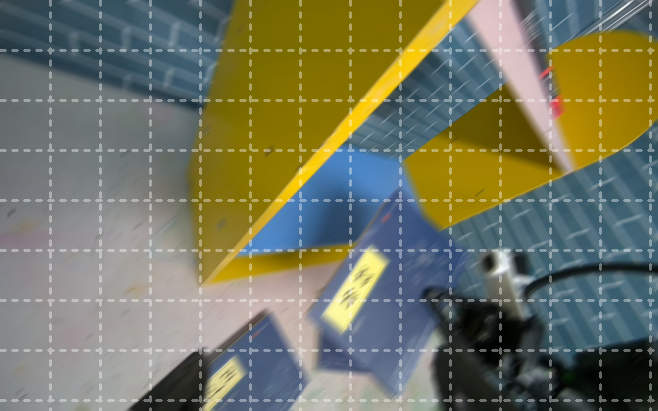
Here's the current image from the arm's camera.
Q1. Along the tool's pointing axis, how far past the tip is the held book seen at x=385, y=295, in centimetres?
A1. roughly 13 centimeters

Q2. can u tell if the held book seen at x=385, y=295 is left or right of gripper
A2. right

